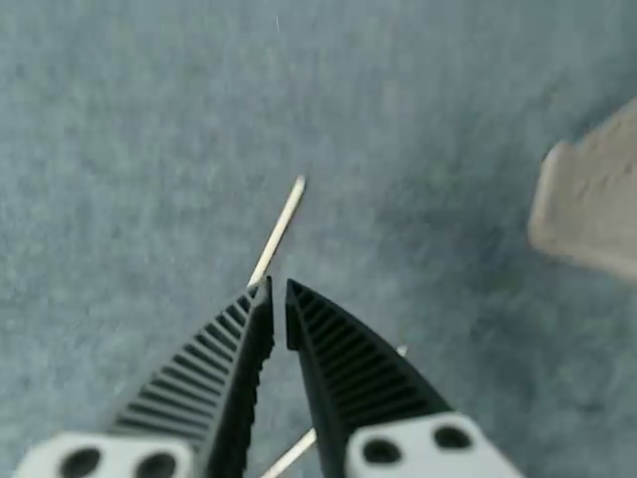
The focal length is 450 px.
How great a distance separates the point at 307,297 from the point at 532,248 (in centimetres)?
18.4

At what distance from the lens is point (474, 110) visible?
276mm

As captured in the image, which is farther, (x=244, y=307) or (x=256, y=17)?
(x=256, y=17)

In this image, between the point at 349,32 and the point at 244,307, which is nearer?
the point at 244,307

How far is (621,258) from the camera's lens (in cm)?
22.3

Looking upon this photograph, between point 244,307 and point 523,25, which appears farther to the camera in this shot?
point 523,25

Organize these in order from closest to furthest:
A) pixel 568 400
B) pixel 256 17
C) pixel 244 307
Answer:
pixel 244 307, pixel 568 400, pixel 256 17

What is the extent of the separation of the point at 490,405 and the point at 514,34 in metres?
0.226

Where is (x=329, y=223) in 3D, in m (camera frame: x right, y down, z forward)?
(0.007, -0.010, 0.268)

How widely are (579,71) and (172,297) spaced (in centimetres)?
28.3

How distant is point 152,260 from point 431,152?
18.0 cm

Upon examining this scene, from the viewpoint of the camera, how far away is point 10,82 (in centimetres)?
29.4

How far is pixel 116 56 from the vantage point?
292 millimetres

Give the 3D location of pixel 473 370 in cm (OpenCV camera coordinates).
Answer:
(8.7, 7.3, 25.2)

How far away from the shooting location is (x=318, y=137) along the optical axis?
0.277m

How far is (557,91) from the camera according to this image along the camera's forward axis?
27.6 centimetres

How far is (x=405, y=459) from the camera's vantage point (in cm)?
7.0

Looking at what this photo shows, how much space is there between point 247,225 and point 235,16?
140 mm

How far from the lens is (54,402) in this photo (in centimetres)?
26.1

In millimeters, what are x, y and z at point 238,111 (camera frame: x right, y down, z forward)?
(-50, -81, 282)

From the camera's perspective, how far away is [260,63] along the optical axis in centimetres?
28.8

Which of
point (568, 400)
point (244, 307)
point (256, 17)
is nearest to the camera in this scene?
point (244, 307)
